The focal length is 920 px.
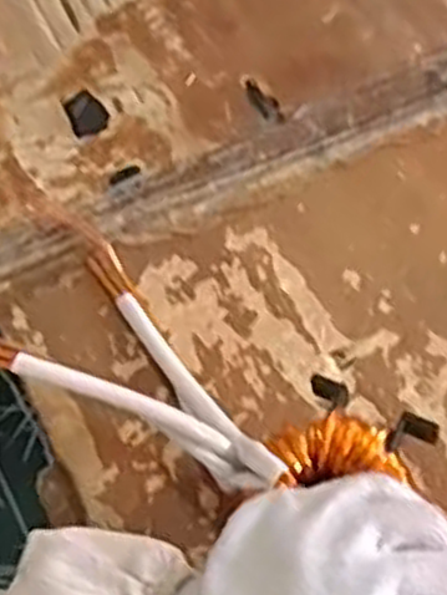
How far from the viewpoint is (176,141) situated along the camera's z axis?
21.59 inches

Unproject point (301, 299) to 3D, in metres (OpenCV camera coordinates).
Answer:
(0.042, 0.001, 0.492)

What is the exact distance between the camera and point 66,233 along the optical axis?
0.517 m

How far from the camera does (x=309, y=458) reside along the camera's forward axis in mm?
400

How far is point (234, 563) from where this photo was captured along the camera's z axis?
328 millimetres

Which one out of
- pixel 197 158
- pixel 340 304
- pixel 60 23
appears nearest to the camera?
pixel 340 304

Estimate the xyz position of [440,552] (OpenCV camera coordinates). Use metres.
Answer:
(0.075, 0.088, 0.311)

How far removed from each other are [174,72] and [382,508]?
342 mm

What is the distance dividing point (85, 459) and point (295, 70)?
27.3 centimetres

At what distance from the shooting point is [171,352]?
47.5cm

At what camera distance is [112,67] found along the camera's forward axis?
0.583m

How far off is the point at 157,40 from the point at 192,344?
0.710 ft

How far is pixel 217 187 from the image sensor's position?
1.738 feet

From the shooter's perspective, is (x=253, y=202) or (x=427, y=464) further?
(x=253, y=202)

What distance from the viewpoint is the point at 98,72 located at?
580mm

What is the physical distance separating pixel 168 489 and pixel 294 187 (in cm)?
18.9

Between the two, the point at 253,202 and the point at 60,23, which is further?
the point at 60,23

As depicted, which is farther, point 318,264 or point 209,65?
point 209,65

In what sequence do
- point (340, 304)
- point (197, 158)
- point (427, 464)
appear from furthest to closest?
point (197, 158), point (340, 304), point (427, 464)

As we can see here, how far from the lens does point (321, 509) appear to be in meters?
0.326

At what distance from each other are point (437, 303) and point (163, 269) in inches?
5.87

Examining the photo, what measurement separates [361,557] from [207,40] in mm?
382

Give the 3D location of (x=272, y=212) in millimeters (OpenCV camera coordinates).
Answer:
(28, -48, 521)
